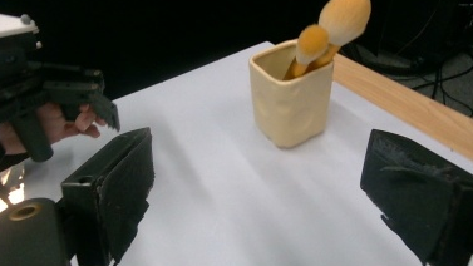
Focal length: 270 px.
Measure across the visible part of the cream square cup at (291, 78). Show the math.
True size ≈ 13.5 cm
Endpoints: (289, 41), (297, 145)
Apparent size = sqrt((297 - 289)^2 + (145 - 41)^2) = 104 px
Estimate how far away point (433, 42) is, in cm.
132.1
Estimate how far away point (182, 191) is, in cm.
34.1
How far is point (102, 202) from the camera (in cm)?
6.3
